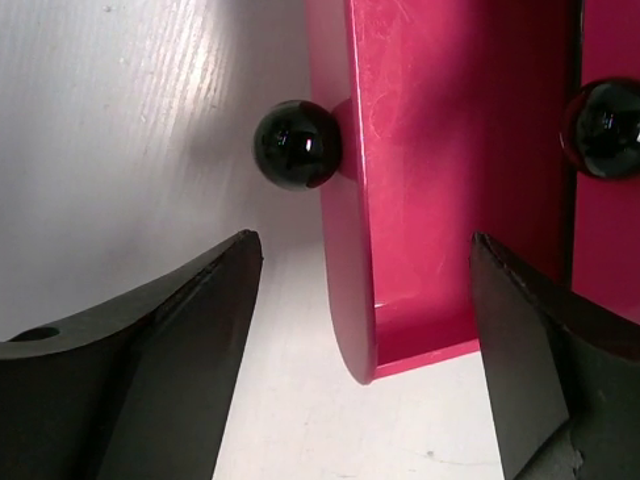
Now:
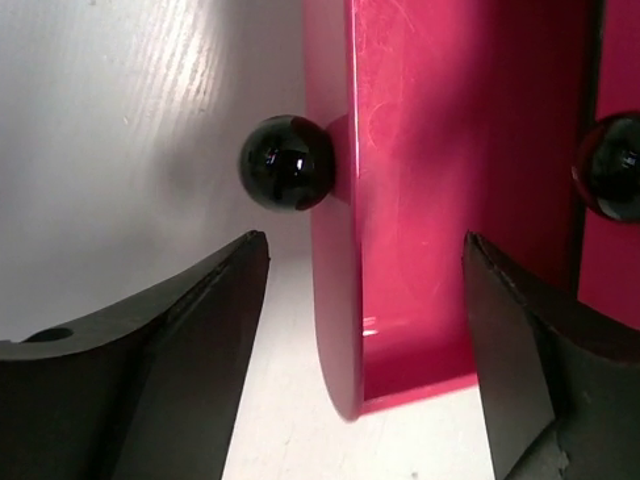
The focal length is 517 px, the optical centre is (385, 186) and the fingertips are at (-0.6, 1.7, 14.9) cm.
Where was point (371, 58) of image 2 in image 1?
[370, 47]
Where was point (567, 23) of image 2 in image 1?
[553, 6]
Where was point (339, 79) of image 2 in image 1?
[342, 67]
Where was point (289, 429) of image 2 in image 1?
[308, 408]
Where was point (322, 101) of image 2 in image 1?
[327, 89]
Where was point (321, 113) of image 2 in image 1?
[326, 99]
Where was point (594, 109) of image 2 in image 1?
[579, 83]
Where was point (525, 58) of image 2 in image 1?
[515, 41]
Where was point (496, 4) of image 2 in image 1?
out of view
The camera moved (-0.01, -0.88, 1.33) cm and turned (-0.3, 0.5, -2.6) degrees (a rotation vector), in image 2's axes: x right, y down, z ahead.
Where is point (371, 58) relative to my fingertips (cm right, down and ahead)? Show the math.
In image 1: (370, 47)
Lens distortion: small
Corrected for the turn = (370, 47) rotated by (0.3, -0.5, 2.6) degrees = (372, 43)
Parallax in y = 43 − 58 = -15 px
Pixels from centre = 43 − 186 = -143 px
Depth = (focal length × move down − pixels from centre × move ahead) / parallax = (517 × (-0.88) − (-143) × 1.33) / (-15) = (-454.96 − (-190.19)) / (-15) = -264.77 / (-15) = 17.7 cm
Right of the camera = (x − centre x) × depth / focal length = (371 − 385) × 17.7 / 517 = -0.5 cm
Down from the camera = (y − centre y) × depth / focal length = (58 − 186) × 17.7 / 517 = -4.4 cm
Offset = (right, down, depth) − fingertips = (-0.5, -4.4, 17.7) − (-0.6, 1.7, 14.9) = (0.1, -6.1, 2.8) cm
Between the fingers? no
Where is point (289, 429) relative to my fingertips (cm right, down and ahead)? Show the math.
In image 1: (308, 408)
Lens distortion: small
Corrected for the turn = (308, 408) rotated by (0.3, -0.5, 2.6) degrees = (294, 401)
Parallax in y = 401 − 429 = -28 px
Pixels from centre = 401 − 186 = 215 px
Depth = (focal length × move down − pixels from centre × move ahead) / parallax = (517 × (-0.88) − 215 × 1.33) / (-28) = (-454.96 − 285.95) / (-28) = -740.91 / (-28) = 26.5 cm
Right of the camera ≈ -5.0 cm
Down from the camera ≈ 12.6 cm
Offset = (right, down, depth) − fingertips = (-5.0, 12.6, 26.5) − (-0.6, 1.7, 14.9) = (-4.4, 10.9, 11.6) cm
Between the fingers? no
